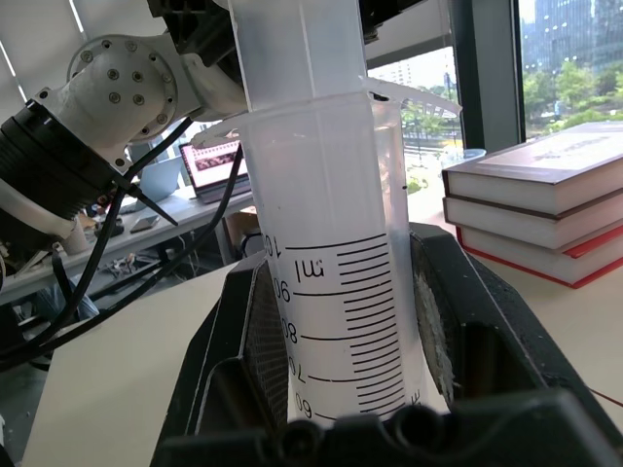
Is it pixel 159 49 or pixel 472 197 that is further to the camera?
pixel 472 197

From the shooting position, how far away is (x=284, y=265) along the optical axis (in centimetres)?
7.9

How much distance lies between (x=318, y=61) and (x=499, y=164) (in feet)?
1.501

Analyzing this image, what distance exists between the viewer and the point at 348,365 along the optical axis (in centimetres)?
8.1

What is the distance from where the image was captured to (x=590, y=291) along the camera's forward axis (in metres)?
0.393

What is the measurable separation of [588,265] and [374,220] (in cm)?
44.0

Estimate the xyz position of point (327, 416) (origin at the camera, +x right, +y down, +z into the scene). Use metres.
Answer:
(0.005, 0.041, 0.086)

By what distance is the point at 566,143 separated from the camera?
48.4 centimetres

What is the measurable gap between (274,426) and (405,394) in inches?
1.39

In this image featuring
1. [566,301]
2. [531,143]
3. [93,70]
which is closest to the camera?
[93,70]

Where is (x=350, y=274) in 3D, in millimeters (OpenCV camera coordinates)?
(9, 8, 76)

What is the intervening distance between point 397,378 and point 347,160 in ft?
0.162

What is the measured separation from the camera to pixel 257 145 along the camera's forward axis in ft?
0.248

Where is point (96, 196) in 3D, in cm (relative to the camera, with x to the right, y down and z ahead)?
(-12.0, -2.1, 22.0)

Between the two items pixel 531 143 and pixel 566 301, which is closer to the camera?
pixel 566 301

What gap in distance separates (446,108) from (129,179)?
0.662 ft

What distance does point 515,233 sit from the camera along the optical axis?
0.424m

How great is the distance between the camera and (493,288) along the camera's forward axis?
0.065 m

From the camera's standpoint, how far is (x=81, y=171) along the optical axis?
20.7 cm

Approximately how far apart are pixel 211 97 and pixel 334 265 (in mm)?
181

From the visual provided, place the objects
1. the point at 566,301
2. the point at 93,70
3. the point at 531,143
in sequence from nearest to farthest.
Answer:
the point at 93,70 → the point at 566,301 → the point at 531,143

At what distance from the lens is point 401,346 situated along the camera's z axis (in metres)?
0.084

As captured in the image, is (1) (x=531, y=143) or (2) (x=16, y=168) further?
(1) (x=531, y=143)
